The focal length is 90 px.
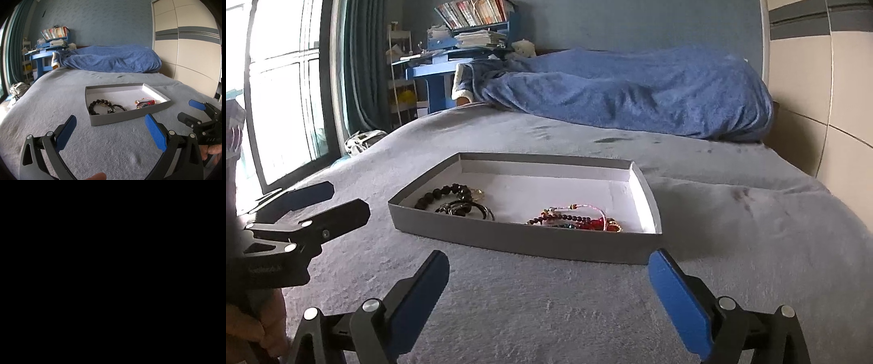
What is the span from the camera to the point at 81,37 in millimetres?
1395

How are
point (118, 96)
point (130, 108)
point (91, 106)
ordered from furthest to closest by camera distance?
point (118, 96) > point (130, 108) > point (91, 106)

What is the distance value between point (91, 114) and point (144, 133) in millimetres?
147

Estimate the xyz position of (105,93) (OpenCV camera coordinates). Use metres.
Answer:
(-0.024, 0.008, 0.372)

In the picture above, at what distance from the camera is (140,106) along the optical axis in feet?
0.938

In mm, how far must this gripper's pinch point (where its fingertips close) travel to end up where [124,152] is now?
87

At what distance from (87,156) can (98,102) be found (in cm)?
18.4

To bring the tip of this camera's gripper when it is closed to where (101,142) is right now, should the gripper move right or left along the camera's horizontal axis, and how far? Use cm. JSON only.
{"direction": "left", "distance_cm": 1.9}

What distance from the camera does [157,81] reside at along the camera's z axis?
0.632m

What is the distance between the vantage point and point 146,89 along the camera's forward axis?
1.326ft

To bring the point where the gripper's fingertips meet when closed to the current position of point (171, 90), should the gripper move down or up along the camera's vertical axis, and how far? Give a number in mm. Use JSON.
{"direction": "up", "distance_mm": 42}

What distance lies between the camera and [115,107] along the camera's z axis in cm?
27.8

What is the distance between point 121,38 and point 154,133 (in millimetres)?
1884

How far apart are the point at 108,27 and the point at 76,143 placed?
1905 mm

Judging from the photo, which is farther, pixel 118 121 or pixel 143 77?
pixel 143 77

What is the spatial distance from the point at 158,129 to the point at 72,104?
27.9 centimetres

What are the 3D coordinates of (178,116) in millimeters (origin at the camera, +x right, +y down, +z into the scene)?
(126, 47, 120)

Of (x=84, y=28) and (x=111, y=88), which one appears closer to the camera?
(x=111, y=88)

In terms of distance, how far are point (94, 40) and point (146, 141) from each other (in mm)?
1793

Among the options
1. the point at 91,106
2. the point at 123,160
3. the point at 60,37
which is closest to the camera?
the point at 123,160

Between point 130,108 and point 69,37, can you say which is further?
point 69,37

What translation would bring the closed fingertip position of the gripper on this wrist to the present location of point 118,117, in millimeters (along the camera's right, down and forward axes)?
(19, 30, 76)

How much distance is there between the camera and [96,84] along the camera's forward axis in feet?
1.592

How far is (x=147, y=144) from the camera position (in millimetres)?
147

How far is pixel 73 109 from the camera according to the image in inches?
10.04

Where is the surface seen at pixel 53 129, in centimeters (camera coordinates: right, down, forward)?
(-14.5, 9.6, 16.4)

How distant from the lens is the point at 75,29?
1292 mm
